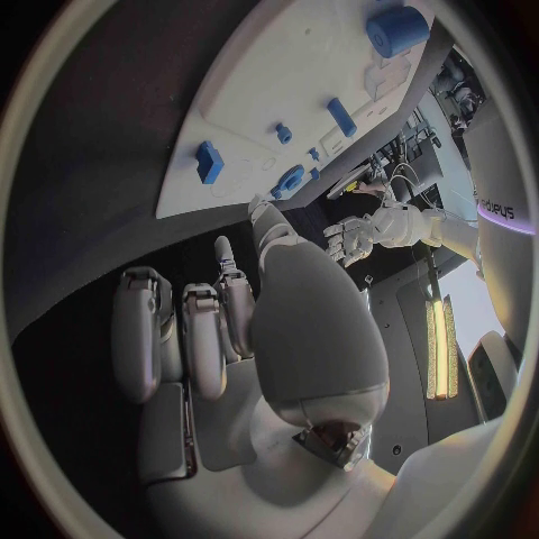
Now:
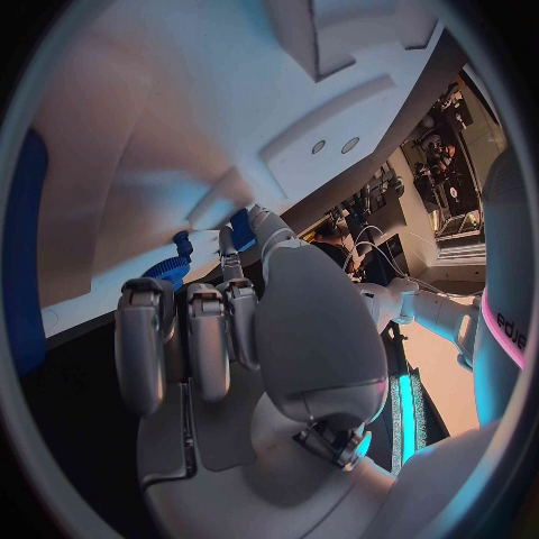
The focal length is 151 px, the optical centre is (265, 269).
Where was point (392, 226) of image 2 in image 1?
[429, 175]
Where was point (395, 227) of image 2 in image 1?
[433, 177]
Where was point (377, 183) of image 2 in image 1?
[413, 133]
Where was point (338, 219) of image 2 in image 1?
[377, 169]
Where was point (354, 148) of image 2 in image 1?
[385, 112]
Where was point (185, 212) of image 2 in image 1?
[322, 137]
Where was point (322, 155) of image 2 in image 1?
[370, 117]
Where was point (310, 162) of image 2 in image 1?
[365, 120]
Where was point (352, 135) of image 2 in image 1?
[383, 107]
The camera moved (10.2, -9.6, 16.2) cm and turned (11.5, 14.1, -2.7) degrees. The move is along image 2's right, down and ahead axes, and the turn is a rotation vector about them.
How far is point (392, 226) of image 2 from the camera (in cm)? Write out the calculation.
In image 1: (429, 175)
Lens distortion: too large to triangulate
Depth by eye ≈ 109.5 cm
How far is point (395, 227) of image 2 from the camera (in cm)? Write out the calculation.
In image 1: (433, 177)
Lens distortion: too large to triangulate
Depth by eye ≈ 108.2 cm
